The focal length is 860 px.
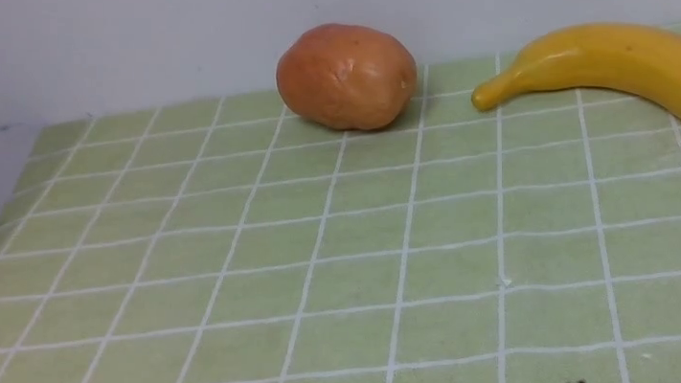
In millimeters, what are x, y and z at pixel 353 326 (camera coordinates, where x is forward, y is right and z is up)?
(344, 5, -54)

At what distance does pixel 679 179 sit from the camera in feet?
1.202

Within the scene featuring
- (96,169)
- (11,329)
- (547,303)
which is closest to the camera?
(547,303)

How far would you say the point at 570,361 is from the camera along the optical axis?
0.297 m

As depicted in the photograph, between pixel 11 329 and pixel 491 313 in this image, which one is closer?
pixel 491 313

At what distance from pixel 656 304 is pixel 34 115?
423 millimetres

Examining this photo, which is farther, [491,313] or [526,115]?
[526,115]

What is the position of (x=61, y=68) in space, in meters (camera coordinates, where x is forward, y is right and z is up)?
(0.562, -0.169, 0.075)

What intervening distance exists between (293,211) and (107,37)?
0.195m

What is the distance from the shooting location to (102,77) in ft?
1.844

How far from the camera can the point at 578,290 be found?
325mm

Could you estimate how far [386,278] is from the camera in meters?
0.364

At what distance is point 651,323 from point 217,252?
0.204 metres

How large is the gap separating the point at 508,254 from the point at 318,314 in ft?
0.271

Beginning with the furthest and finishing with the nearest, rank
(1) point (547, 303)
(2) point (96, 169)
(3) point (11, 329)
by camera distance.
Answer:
1. (2) point (96, 169)
2. (3) point (11, 329)
3. (1) point (547, 303)

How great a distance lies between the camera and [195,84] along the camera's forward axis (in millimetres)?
559

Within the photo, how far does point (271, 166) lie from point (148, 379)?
0.154 metres

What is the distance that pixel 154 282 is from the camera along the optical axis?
40.4cm

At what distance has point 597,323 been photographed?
0.309 meters

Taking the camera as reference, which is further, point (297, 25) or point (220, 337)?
point (297, 25)

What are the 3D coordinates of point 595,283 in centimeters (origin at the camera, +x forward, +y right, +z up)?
(32.7, 9.9, -3.6)

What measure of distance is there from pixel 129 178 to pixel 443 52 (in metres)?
0.197

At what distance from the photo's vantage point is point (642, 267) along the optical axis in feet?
1.072
